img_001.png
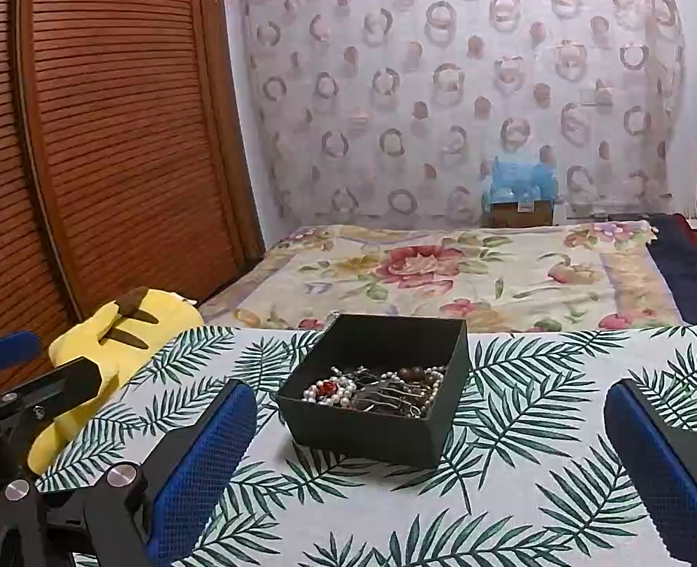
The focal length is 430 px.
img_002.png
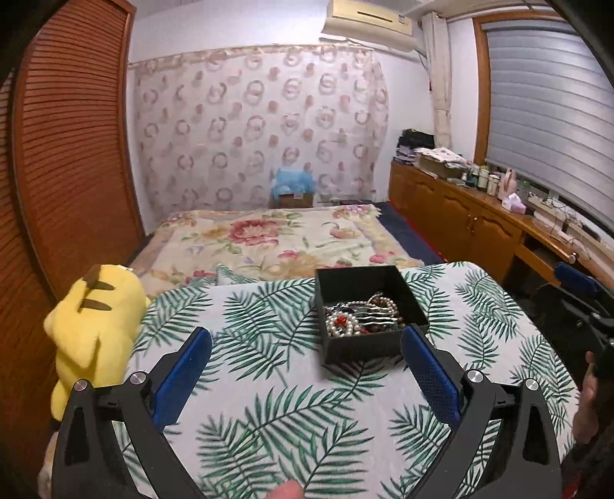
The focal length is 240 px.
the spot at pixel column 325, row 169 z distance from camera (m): 2.07
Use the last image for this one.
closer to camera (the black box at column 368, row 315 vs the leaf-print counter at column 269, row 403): leaf-print counter
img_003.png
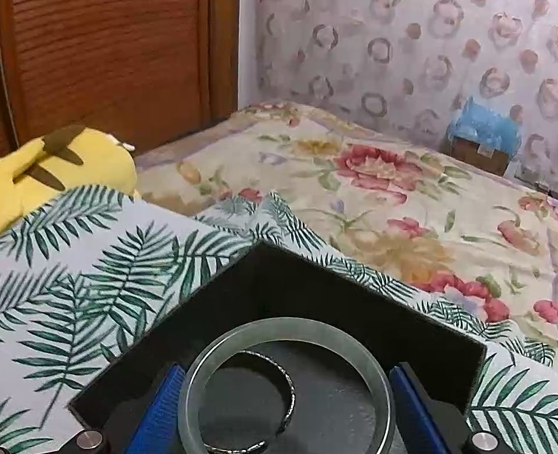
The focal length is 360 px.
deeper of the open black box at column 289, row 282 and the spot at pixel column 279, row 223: spot at pixel column 279, row 223
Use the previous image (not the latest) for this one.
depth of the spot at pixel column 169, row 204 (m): 1.92
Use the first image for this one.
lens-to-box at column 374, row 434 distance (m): 0.30
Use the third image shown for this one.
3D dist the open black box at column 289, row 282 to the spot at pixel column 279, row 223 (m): 0.49
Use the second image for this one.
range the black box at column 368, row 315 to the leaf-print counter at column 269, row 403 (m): 0.17
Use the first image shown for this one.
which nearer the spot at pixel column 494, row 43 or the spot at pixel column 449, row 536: spot at pixel column 449, row 536
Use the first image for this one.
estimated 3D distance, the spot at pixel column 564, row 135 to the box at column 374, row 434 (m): 2.04
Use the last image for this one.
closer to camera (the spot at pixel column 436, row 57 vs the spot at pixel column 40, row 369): spot at pixel column 40, row 369
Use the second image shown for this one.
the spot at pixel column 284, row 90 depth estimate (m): 1.62
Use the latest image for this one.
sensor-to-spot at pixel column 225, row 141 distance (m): 1.05
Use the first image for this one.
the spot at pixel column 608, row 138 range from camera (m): 1.74
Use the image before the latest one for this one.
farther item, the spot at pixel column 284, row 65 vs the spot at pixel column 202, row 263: spot at pixel column 284, row 65
